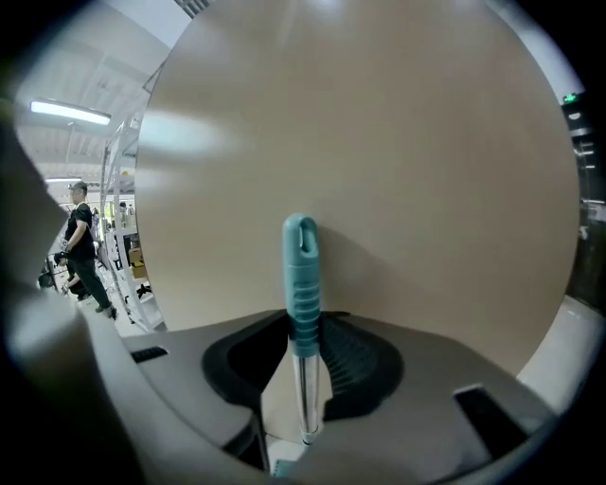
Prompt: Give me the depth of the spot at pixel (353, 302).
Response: approximately 8.7 centimetres

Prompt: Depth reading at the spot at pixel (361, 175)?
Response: approximately 7.6 centimetres

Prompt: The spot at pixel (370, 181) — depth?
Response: approximately 7.5 centimetres

